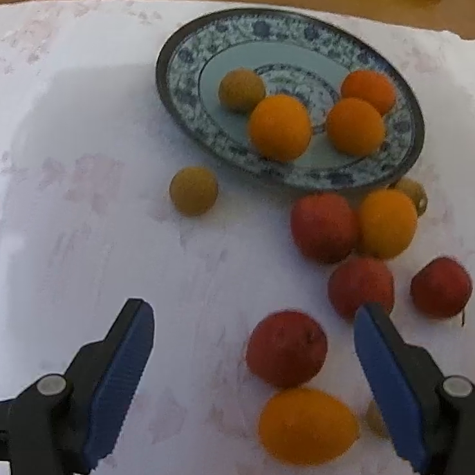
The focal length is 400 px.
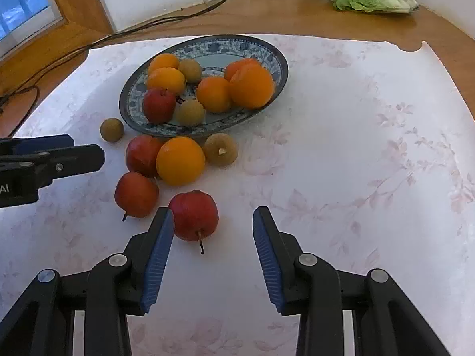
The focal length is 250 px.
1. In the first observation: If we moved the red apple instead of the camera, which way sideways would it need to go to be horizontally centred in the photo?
Left
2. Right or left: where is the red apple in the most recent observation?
Left
